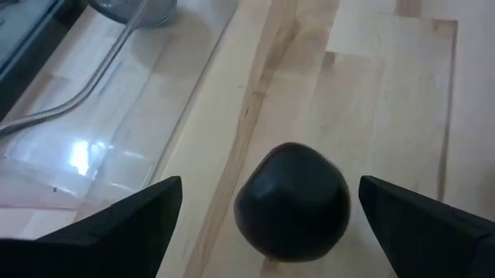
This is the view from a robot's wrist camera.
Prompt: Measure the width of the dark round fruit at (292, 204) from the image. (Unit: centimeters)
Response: approximately 4.7 cm

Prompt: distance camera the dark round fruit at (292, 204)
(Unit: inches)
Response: approximately 4.1 in

